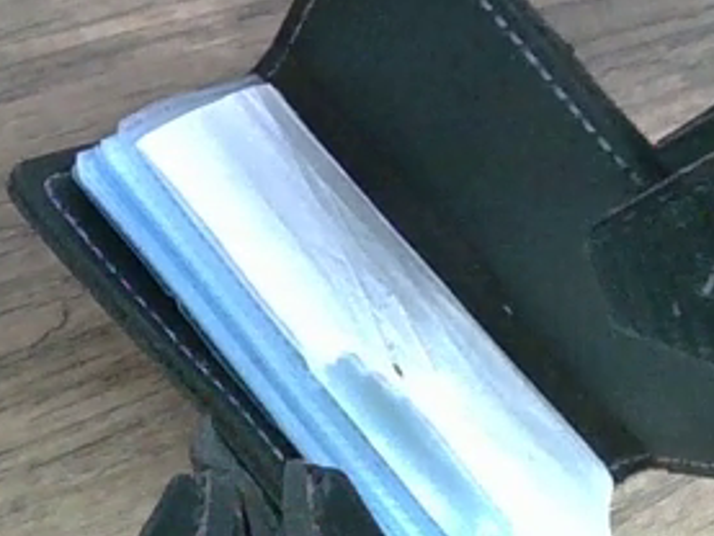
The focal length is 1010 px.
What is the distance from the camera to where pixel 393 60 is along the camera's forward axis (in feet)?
0.489

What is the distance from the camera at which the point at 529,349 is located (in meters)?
0.169

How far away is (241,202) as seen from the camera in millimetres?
142

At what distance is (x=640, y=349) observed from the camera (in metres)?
0.156

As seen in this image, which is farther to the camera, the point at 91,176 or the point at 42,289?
the point at 42,289

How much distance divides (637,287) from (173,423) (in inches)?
3.42

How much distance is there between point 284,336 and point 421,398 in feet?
0.073

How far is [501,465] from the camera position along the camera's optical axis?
5.69 inches

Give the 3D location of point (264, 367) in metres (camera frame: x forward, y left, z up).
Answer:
(0.132, 0.012, -0.013)

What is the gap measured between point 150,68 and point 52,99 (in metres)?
0.021

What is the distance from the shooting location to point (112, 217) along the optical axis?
0.434 ft

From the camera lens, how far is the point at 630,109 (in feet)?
0.752

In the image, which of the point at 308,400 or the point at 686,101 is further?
the point at 686,101

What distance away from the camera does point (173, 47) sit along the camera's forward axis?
19.9 cm

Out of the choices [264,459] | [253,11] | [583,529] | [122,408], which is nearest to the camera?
[264,459]

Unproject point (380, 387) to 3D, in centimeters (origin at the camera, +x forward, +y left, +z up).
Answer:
(13.8, -0.3, -1.6)

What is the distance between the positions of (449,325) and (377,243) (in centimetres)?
1.7

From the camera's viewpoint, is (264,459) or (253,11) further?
(253,11)

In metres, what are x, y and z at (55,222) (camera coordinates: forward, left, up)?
(0.130, 0.040, 0.006)

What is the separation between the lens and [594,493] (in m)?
0.160

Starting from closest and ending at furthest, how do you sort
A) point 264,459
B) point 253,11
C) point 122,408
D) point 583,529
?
point 264,459, point 583,529, point 122,408, point 253,11

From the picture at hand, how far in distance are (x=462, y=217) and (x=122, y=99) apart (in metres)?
0.075

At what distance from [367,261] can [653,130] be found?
0.342 ft
